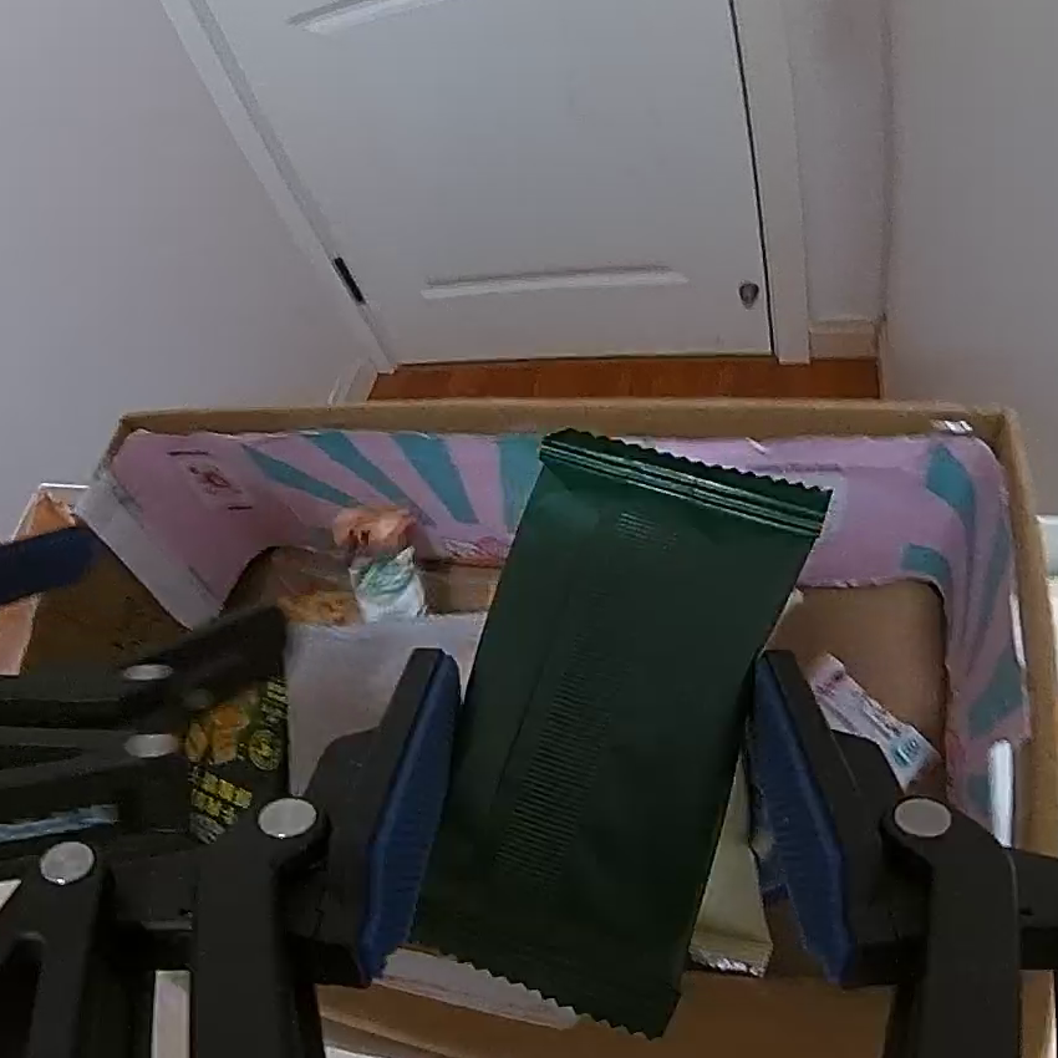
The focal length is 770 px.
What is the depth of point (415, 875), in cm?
8.2
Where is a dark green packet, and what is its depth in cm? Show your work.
Location: (620, 726)
Edges: (469, 683), (736, 765)
Apparent span = √((736 − 469)² + (765 − 683)²) = 279 px
Physical span ≈ 4.3 cm
Distance = focal length × physical span / apparent span = 770 × 4.3 / 279 = 11.9 cm
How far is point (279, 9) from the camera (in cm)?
87.8
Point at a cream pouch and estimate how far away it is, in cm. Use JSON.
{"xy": [732, 905], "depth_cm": 19.5}
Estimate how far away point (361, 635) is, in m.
0.23
